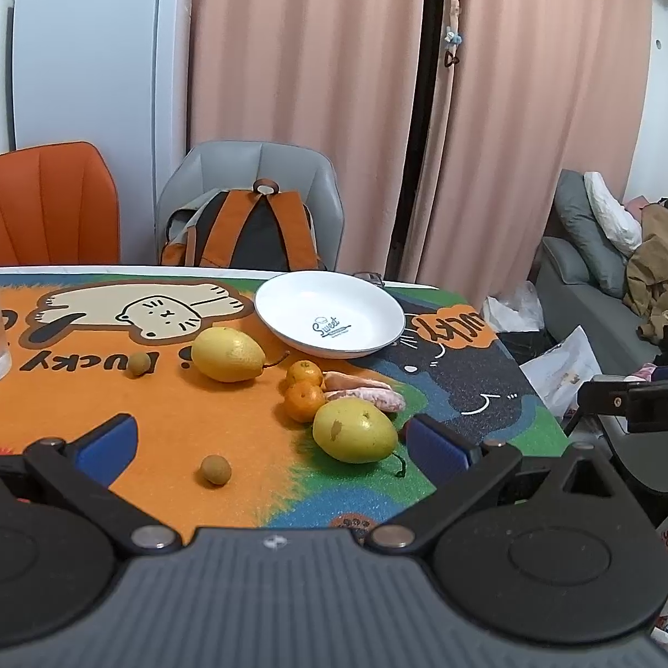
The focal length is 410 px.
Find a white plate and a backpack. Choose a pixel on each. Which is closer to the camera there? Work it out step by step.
White plate: at (325, 313), depth ≈ 59.9 cm
Backpack: at (245, 229), depth ≈ 92.6 cm
Compare the depths: 59.9 < 92.6
Closer to the camera: white plate
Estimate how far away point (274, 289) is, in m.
0.596
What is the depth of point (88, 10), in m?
0.861
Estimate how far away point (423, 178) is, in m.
1.679
